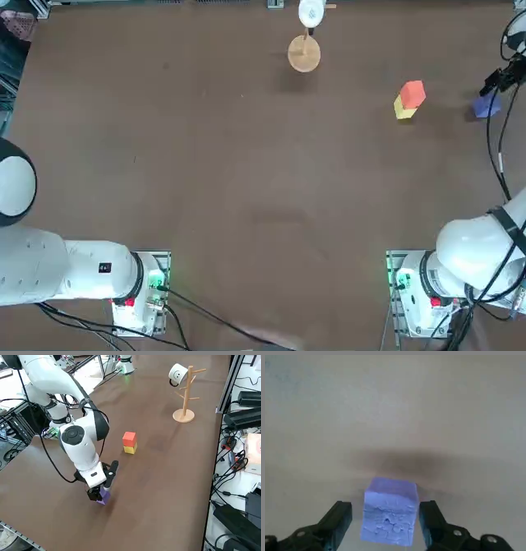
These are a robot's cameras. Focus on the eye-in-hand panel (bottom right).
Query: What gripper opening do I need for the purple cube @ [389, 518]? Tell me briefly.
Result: Looks like 5.7 cm.
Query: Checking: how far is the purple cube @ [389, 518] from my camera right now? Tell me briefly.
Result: 17.0 cm from the camera.
